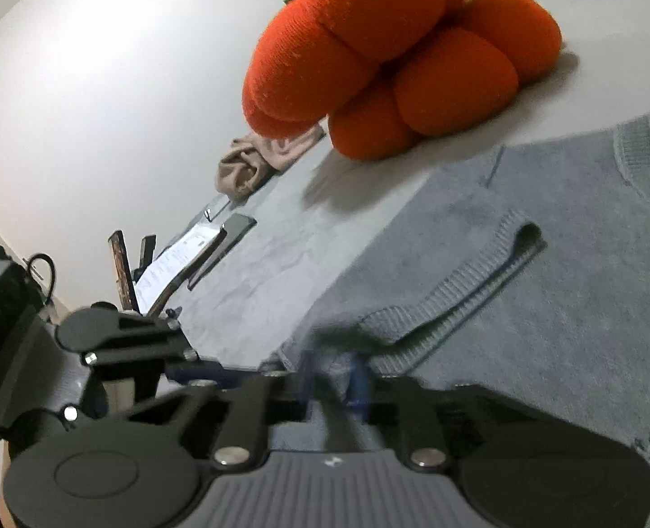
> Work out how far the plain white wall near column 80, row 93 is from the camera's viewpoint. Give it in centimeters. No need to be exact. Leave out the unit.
121
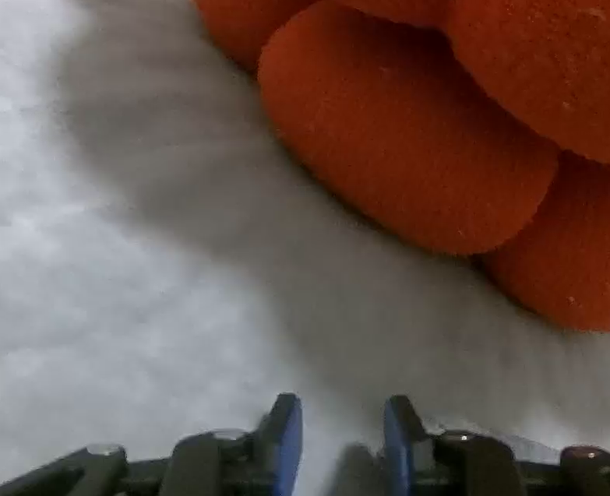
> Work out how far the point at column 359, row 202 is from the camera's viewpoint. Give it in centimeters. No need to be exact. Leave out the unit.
24
